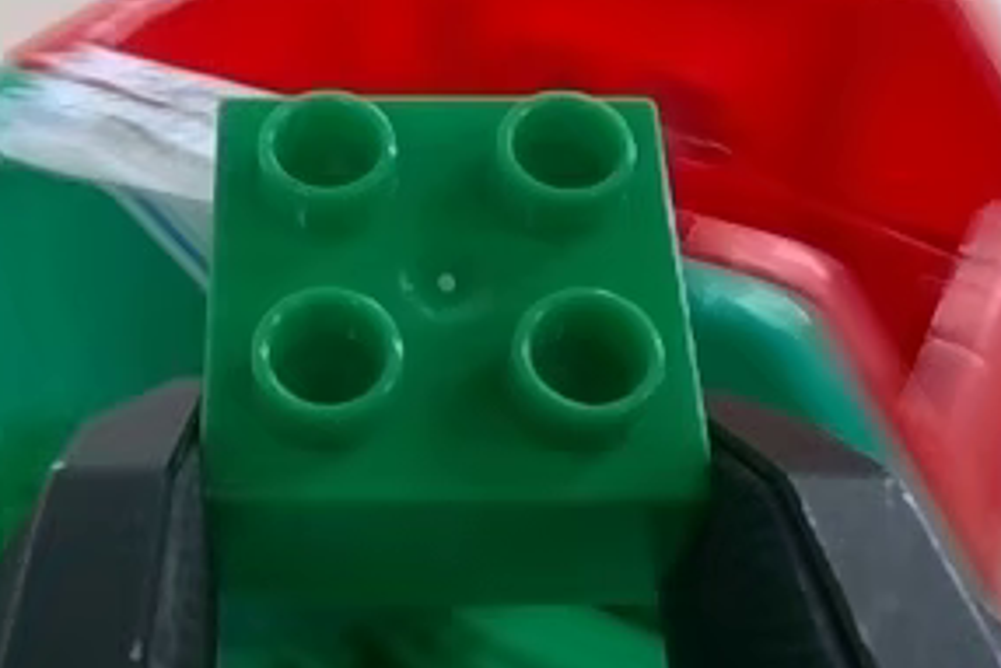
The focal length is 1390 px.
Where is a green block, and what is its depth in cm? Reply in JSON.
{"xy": [453, 417], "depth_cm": 8.9}
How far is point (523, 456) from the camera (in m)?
0.09
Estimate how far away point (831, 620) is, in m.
0.07
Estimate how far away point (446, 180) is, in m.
0.10
